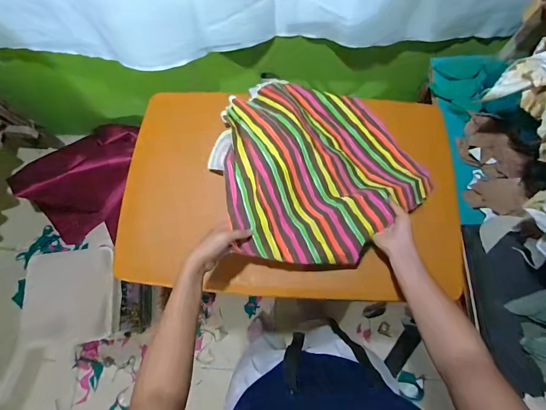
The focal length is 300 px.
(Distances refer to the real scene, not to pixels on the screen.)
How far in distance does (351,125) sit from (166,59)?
61.2 cm

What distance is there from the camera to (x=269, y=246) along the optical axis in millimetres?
551

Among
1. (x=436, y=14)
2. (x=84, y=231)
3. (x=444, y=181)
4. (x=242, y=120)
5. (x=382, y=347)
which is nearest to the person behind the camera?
(x=242, y=120)

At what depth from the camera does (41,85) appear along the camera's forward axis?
47.66 inches

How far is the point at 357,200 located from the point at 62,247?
1.420 m

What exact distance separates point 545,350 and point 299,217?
0.643 m

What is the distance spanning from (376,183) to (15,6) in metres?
1.053

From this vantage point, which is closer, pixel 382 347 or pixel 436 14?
pixel 436 14

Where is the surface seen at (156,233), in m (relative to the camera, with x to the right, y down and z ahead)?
(-0.286, 0.071, 0.739)

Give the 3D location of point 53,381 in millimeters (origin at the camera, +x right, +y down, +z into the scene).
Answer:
(-944, 756, 1294)

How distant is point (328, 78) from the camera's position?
1161 millimetres

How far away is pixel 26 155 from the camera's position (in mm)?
1493

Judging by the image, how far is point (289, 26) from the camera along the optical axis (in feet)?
2.914

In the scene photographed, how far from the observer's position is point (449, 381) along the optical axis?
39.7 centimetres

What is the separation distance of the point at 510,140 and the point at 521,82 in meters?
0.255

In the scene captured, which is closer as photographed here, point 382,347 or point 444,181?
point 444,181

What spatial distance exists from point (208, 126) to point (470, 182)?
0.708 metres

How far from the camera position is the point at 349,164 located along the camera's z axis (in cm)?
68.0

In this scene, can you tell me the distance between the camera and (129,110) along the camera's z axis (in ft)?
4.970

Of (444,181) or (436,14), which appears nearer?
(444,181)

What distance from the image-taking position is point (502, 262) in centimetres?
73.1

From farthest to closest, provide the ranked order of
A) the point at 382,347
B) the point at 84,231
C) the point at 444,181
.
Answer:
1. the point at 84,231
2. the point at 382,347
3. the point at 444,181

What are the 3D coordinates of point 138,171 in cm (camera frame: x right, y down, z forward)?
(-32.4, -8.1, 72.5)
